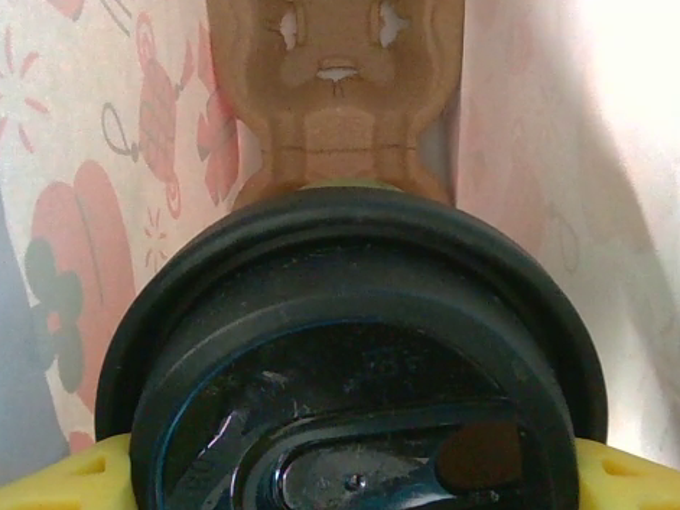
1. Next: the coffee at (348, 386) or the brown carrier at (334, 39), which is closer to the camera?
the coffee
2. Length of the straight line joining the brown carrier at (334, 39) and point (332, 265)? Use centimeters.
23.5cm
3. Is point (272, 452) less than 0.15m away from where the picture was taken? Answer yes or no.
yes
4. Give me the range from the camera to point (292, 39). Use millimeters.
271mm
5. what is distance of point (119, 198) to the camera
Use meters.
0.145m
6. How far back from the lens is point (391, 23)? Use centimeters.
28.4cm
